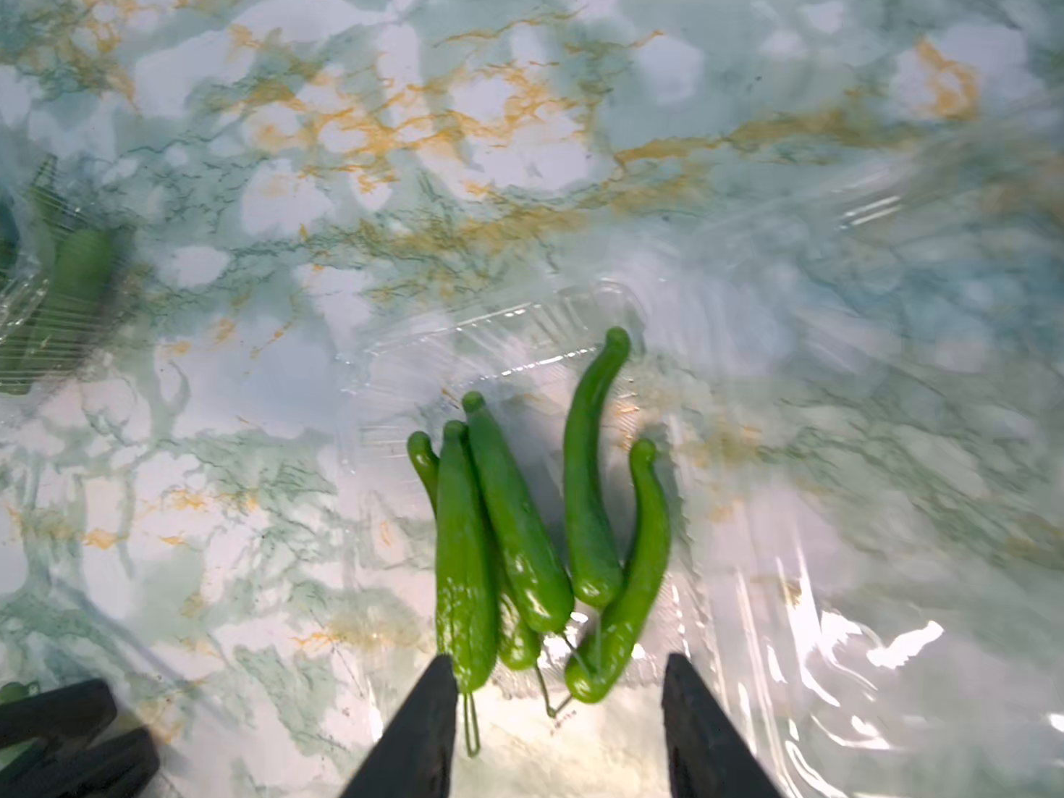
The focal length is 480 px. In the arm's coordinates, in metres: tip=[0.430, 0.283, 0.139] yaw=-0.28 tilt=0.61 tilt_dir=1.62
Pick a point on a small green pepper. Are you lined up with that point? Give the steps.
Small green pepper: pixel (598, 663)
Spot straight below the gripper: (599, 575)
Offset right in the picture ≈ -0.001 m
Offset up in the picture ≈ -0.035 m
Picture right, in the arm's axes = (cos(yaw), sin(yaw)) = (cos(-0.28), sin(-0.28)) = (0.961, -0.276)
Picture up, in the arm's axes = (-sin(yaw), cos(yaw)) = (0.276, 0.961)
Move = offset right × picture right + offset up × picture up = -0.001 × (0.961, -0.276) + (-0.035) × (0.276, 0.961) = (-0.011, -0.033) m
New position = tip + move = (0.430, 0.283) + (-0.011, -0.033) = (0.419, 0.250) m
Length of the move = √((-0.011)² + (-0.033)²) = 0.035 m
Lined up (within 0.02 m)? 0.035 ≥ 0.02, so no
